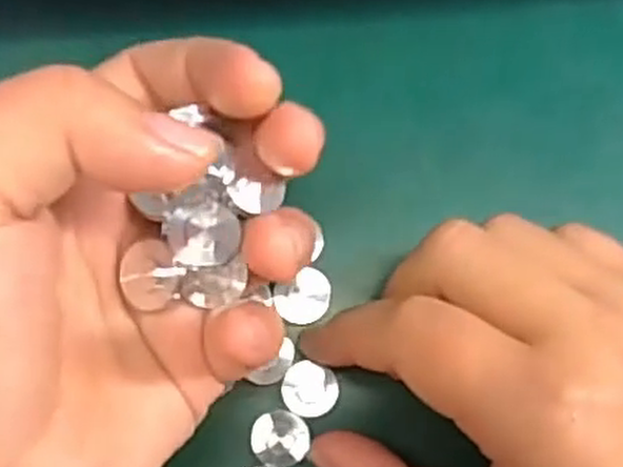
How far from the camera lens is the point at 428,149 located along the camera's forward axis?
9.32 inches

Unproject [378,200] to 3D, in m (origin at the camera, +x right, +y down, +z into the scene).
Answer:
(0.019, -0.008, 0.231)

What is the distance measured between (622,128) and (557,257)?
0.225ft

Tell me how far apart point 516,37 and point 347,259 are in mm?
84

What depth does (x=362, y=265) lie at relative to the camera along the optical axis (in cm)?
22.8

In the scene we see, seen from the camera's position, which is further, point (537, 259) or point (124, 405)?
point (537, 259)

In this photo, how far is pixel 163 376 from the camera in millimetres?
177

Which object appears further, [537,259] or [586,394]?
[537,259]

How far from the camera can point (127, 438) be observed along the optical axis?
0.163 m

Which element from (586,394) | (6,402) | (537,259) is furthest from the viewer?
(537,259)

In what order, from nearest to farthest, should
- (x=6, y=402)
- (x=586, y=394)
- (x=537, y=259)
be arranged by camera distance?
(x=6, y=402)
(x=586, y=394)
(x=537, y=259)

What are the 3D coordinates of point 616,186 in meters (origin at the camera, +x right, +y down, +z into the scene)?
(0.090, -0.013, 0.238)

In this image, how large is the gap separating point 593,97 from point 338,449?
0.127 metres

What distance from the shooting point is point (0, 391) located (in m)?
0.139

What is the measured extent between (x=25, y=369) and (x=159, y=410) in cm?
3.6

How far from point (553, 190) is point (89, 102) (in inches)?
5.70

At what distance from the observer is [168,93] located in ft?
0.599

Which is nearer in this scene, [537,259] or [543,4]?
[537,259]

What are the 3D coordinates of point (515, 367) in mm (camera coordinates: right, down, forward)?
(43, 29, 167)

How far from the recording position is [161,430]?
0.171 meters

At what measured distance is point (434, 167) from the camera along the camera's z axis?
0.773ft

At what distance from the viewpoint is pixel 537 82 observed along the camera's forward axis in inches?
9.57
